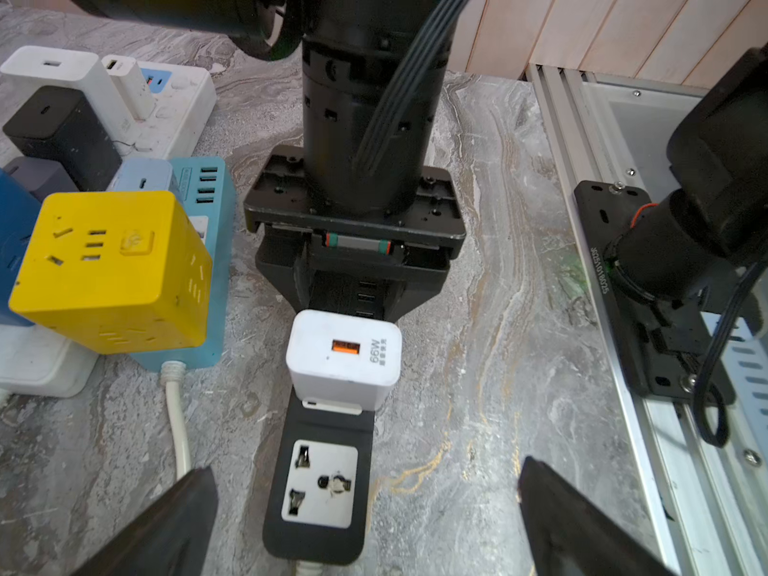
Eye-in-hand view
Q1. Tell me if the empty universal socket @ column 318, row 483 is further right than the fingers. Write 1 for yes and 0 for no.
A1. 0

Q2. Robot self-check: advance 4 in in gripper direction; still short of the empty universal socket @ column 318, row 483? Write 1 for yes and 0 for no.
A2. 0

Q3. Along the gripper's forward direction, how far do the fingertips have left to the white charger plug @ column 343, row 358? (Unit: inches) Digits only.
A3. 2.1

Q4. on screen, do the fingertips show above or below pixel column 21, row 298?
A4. below

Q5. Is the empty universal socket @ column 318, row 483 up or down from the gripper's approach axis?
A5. down

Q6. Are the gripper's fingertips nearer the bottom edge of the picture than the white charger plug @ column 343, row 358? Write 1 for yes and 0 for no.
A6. 1

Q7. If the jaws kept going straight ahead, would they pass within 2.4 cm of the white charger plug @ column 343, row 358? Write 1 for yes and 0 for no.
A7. 1

